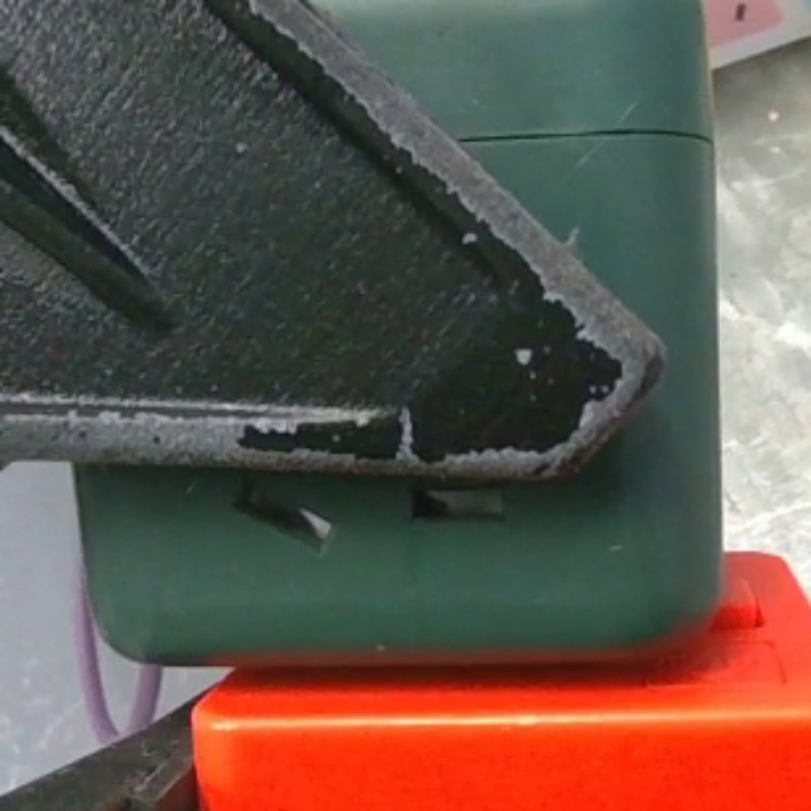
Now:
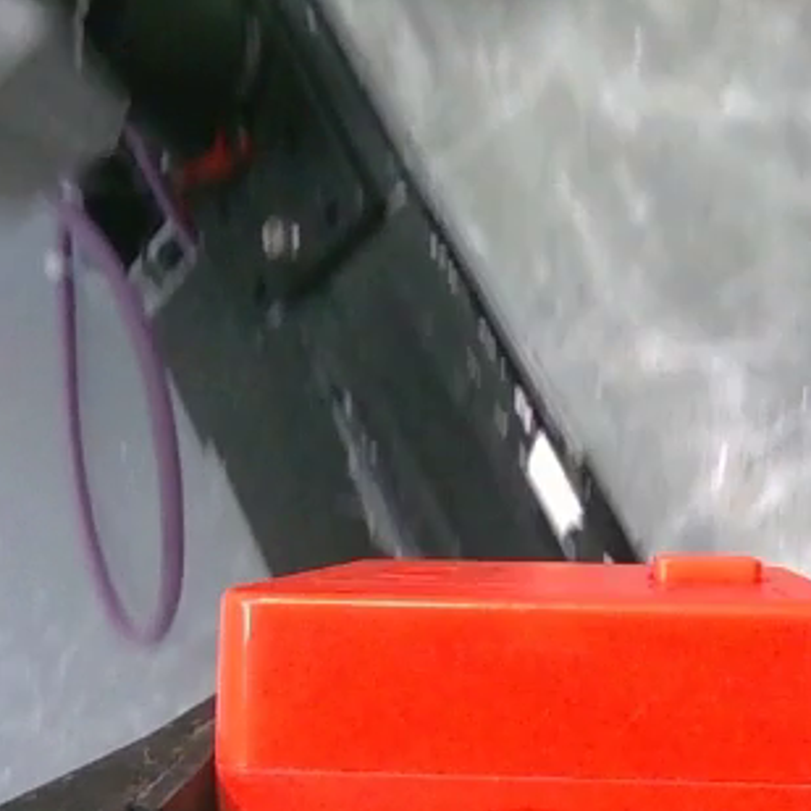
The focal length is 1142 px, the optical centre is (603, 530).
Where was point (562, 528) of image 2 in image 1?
hidden
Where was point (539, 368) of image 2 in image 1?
hidden
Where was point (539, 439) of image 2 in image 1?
hidden
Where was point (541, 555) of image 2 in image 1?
hidden
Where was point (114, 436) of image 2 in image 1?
hidden
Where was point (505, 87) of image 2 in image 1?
hidden
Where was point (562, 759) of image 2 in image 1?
moved
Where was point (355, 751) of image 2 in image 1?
moved
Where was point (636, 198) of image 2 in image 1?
hidden
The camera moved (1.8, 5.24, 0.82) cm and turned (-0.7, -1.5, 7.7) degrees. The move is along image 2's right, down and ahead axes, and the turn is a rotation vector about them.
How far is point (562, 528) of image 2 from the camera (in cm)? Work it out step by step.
In image 1: hidden, so can't triangulate
Depth by eye: about 34.2 cm
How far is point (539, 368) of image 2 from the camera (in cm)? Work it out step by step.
In image 1: hidden, so can't triangulate
Depth by eye: about 35.2 cm
